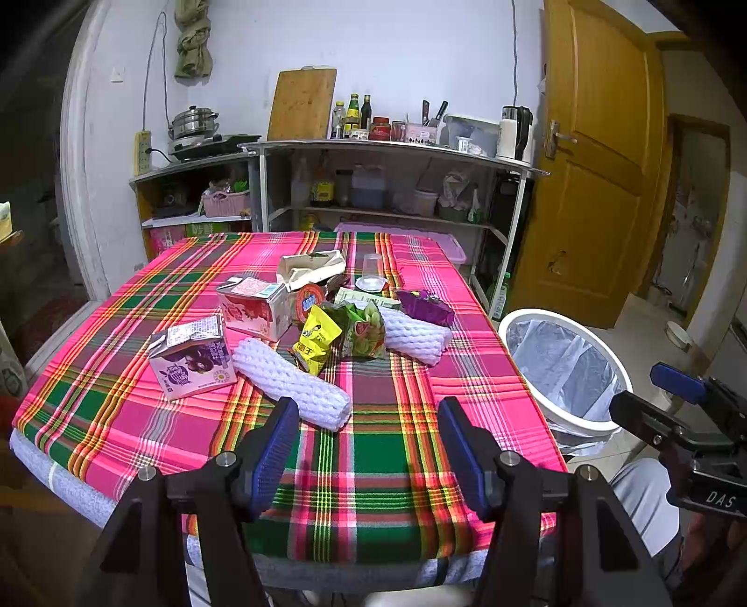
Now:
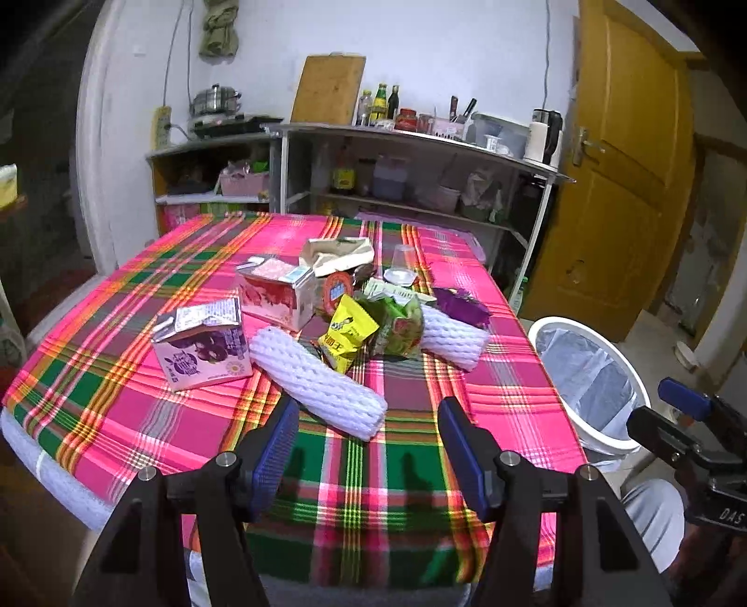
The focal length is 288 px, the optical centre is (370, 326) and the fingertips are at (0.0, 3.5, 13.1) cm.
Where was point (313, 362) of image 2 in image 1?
[287, 366]
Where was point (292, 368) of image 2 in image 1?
[269, 372]
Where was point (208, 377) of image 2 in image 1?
[199, 386]
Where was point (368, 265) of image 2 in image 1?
[340, 275]
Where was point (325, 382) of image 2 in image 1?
[296, 383]
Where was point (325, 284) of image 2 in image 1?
[297, 296]
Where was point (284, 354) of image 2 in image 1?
[262, 361]
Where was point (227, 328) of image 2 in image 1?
[211, 341]
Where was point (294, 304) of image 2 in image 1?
[270, 317]
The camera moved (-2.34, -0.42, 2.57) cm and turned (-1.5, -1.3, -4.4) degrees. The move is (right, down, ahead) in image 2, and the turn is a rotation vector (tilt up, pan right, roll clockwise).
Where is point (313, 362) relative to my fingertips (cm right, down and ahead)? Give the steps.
Match in image 1: (287, 366)
Lens distortion: too large to triangulate
Depth: about 19.0 cm
Right of the camera = (x - centre x) * depth / focal length = (313 - 370) * 19.0 / 288 = -3.8 cm
Down from the camera = (y - centre y) * depth / focal length = (362 - 326) * 19.0 / 288 = 2.4 cm
From the fingertips = (right, down, depth) - fingertips = (-3.8, 2.4, 19.0) - (0.0, 3.5, 13.1) = (-3.8, -1.1, 5.9) cm
Between the fingers? no
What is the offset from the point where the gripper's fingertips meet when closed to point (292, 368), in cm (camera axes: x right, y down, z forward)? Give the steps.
Match in image 1: (269, 372)
Lens distortion: too large to triangulate
Depth: about 18.7 cm
Right of the camera: about -5.2 cm
Down from the camera: about 2.8 cm
From the fingertips = (right, down, depth) - fingertips = (-5.2, 2.8, 18.7) - (0.0, 3.5, 13.1) = (-5.2, -0.7, 5.6) cm
Between the fingers? no
